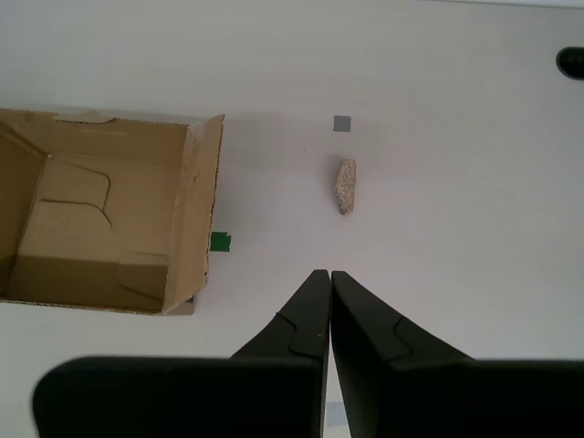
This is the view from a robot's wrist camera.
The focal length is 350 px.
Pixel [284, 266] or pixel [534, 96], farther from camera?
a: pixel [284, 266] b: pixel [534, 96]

b: pixel [534, 96]

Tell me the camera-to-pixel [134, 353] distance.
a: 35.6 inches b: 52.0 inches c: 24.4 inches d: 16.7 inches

d: 16.7 inches

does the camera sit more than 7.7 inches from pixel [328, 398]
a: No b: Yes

b: Yes

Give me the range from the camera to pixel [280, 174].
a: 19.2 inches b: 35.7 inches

a: 19.2 inches

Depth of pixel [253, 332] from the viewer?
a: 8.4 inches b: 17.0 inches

b: 17.0 inches

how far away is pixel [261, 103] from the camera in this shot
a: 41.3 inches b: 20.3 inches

b: 20.3 inches

